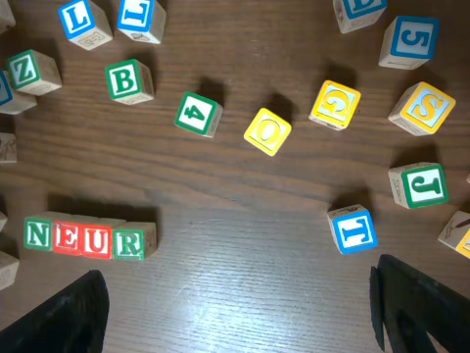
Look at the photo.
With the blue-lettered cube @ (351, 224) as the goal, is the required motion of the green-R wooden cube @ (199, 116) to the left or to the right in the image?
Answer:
right
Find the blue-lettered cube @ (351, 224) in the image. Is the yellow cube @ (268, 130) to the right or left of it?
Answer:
left
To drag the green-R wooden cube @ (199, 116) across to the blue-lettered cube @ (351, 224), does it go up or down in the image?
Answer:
down
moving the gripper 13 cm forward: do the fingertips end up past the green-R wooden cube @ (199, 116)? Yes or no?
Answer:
no
